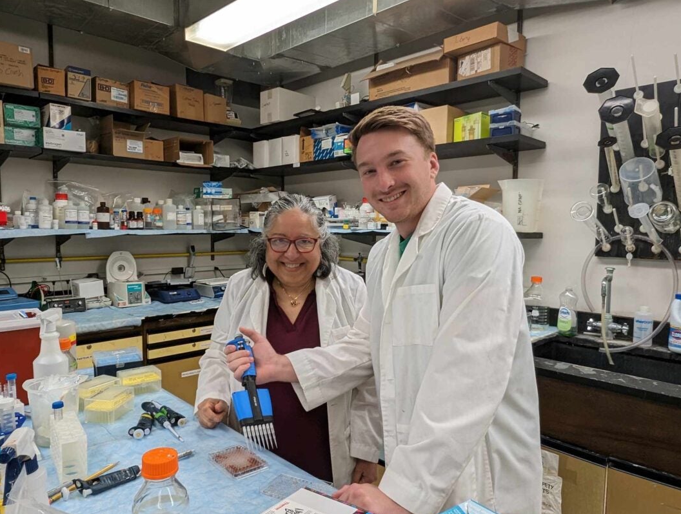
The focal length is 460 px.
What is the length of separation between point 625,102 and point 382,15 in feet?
4.76

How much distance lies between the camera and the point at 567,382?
71.9 inches

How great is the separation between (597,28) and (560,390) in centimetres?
192

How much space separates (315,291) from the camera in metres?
1.62

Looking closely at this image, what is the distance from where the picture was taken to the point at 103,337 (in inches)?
108

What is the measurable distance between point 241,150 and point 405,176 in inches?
139

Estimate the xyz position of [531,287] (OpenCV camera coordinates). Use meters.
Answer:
(1.11, 0.17, 2.66)

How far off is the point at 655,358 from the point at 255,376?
192 centimetres

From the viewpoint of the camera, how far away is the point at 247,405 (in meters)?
1.12

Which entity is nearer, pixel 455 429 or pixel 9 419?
pixel 455 429

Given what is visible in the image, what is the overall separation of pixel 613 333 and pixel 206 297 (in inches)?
107

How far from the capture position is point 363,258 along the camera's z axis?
11.7 feet

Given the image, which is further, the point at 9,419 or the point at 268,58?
the point at 268,58

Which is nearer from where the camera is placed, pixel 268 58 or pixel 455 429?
pixel 455 429

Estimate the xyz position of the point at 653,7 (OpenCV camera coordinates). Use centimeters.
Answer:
(154, -123, 226)

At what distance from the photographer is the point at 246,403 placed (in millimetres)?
1120

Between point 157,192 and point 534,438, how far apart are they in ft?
11.6

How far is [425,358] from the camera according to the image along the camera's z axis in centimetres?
104

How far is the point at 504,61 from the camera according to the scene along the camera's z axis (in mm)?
2575

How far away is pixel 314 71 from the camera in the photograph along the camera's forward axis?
3675mm

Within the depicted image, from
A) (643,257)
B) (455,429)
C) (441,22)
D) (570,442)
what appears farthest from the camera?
(441,22)

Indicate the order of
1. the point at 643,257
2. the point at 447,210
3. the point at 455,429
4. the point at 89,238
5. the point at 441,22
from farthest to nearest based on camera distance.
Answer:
the point at 89,238 > the point at 441,22 > the point at 643,257 > the point at 447,210 > the point at 455,429

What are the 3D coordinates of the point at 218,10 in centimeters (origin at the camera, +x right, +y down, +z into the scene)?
(-64, -129, 239)
